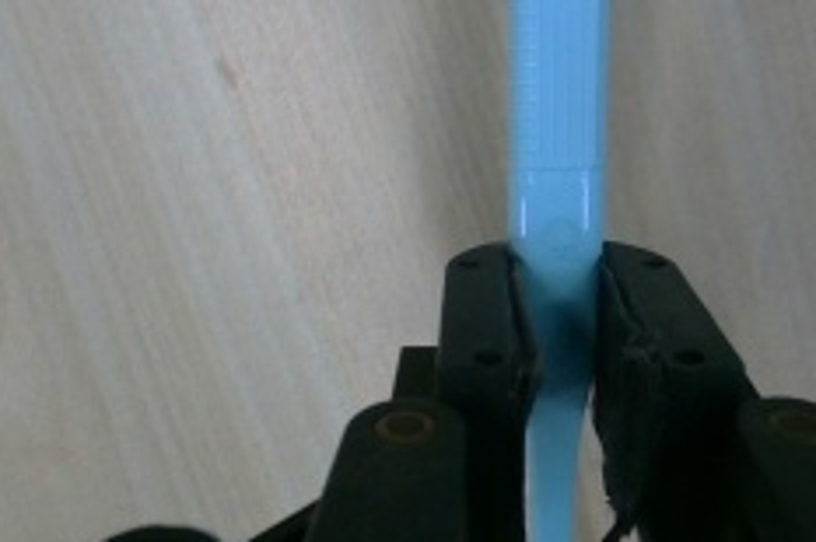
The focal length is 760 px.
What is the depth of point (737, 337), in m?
0.134
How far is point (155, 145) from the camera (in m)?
0.128
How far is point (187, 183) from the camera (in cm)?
12.9
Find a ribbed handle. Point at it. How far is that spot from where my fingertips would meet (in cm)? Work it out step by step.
Where the fingertips would meet: at (558, 302), depth ≈ 11.4 cm
Ribbed handle: at (558, 26), depth ≈ 9.0 cm
Forward = object depth - fingertip depth = 9.0 - 11.4 = -2.4 cm
Right of the fingertips ≈ -0.2 cm
Down from the fingertips ≈ -3.4 cm
Straight-line distance = √(forward² + right² + down²) = √((-2.4)² + (-0.2)² + (-3.4)²) = 4.2 cm
